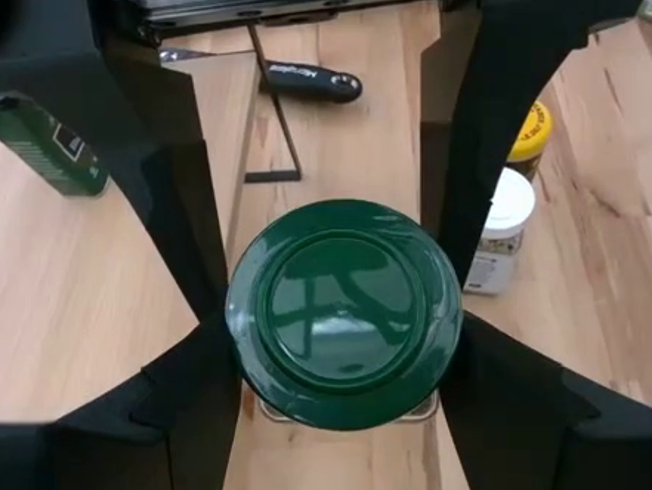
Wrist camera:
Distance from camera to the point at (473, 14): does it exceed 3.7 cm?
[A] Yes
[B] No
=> [A]
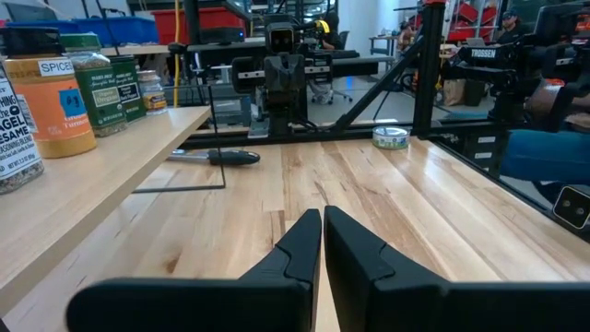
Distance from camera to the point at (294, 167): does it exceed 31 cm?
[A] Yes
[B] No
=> [A]
